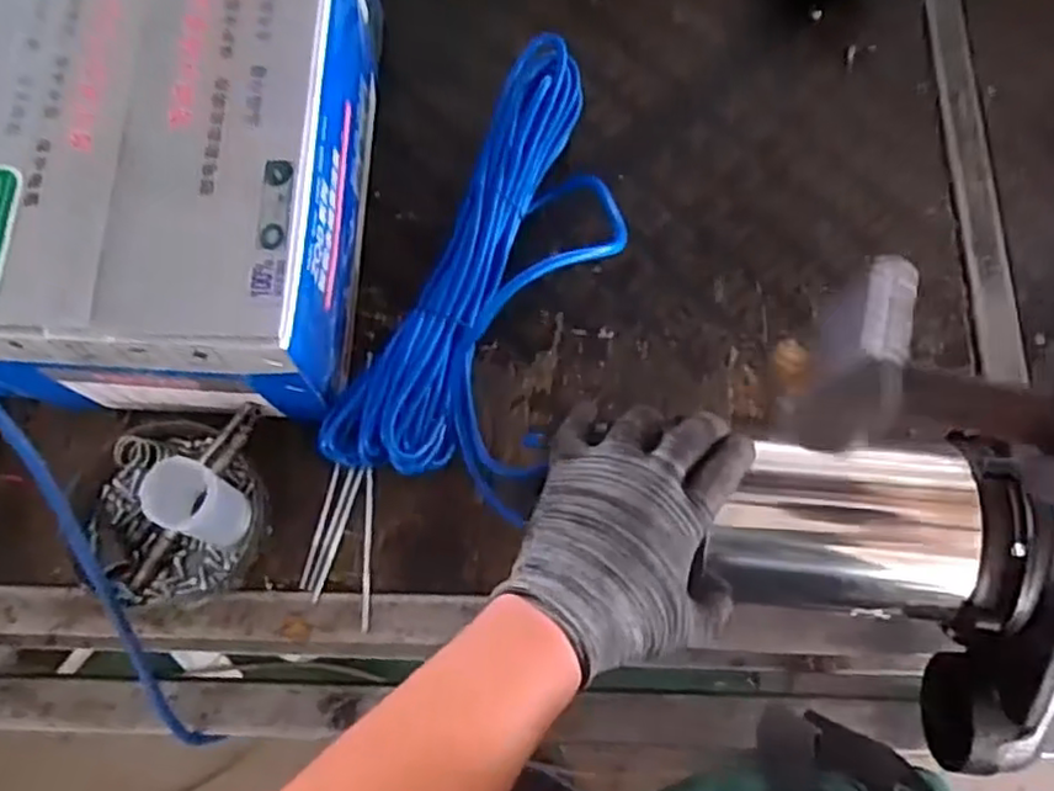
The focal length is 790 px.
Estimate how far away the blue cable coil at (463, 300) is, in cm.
61.9
